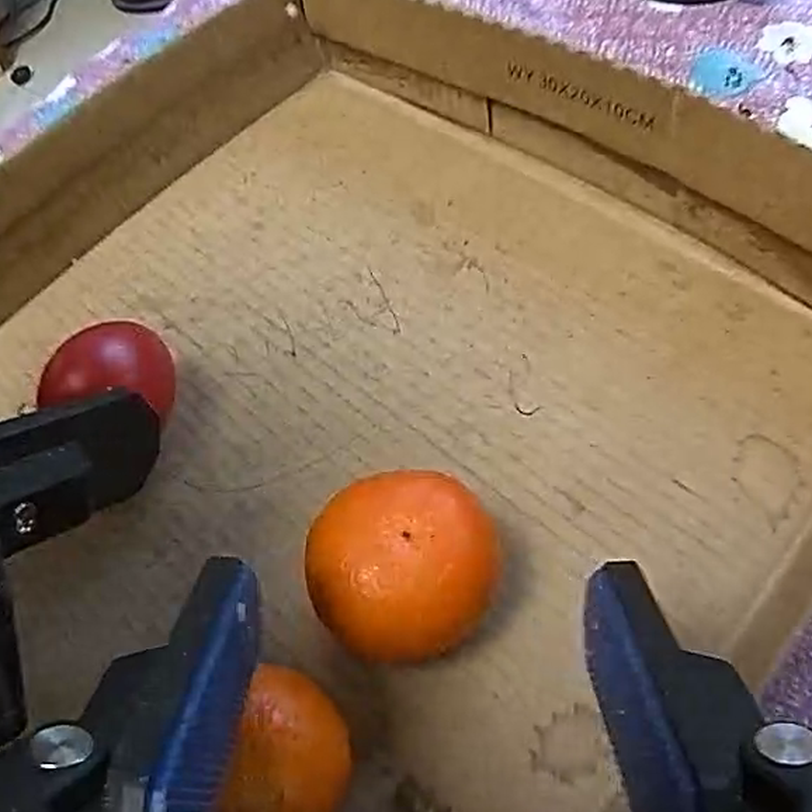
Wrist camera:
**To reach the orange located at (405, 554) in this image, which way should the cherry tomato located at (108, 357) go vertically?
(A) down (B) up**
(A) down

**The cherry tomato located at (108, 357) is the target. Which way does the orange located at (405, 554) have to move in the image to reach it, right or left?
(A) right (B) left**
(B) left

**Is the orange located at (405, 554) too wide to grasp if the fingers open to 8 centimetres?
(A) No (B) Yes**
(A) No

